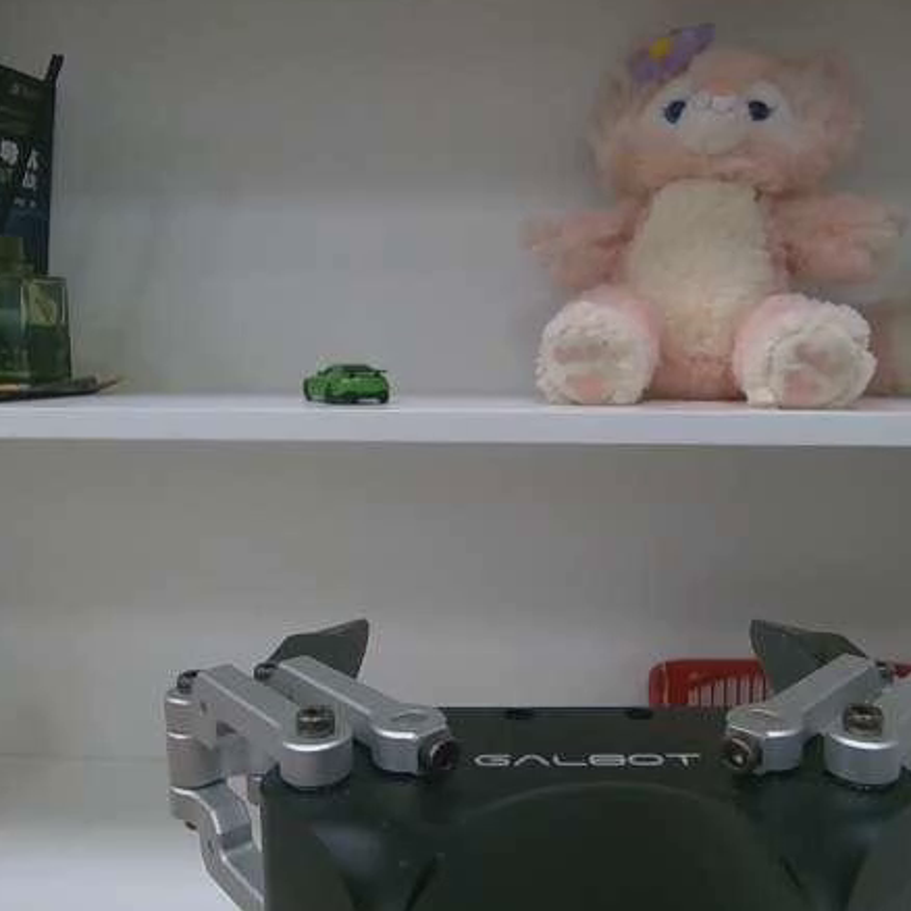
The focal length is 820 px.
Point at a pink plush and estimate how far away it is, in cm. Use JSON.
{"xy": [716, 144], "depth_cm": 54.8}
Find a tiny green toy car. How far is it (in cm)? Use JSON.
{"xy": [342, 383], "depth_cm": 49.7}
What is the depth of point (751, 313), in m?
0.53
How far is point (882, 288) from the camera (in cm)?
65.7
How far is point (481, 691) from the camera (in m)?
0.73
